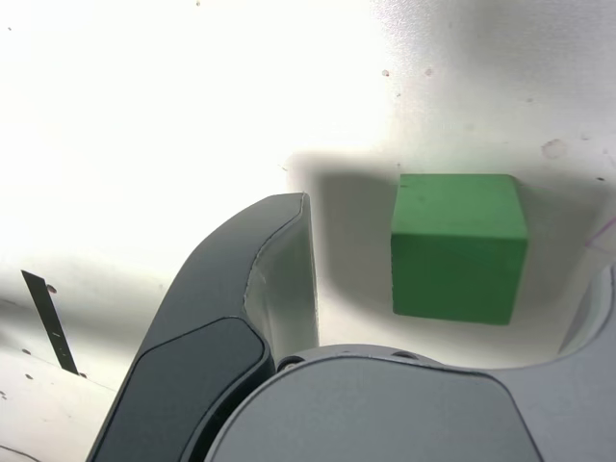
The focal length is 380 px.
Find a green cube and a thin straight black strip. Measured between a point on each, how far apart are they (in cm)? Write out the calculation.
Green cube: at (458, 226), depth ~ 11.7 cm
Thin straight black strip: at (37, 286), depth ~ 29.2 cm
Offset in the image plane ~ 26.2 cm
Depth offset = 29.2 - 11.7 = 17.5 cm
Distance = sqrt(offset in the image plane**2 + depth offset**2) = sqrt(26.2**2 + 17.5**2) = 31.5 cm
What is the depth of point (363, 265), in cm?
18.5
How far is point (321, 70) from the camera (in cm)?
13.6
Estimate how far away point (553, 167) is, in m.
0.133
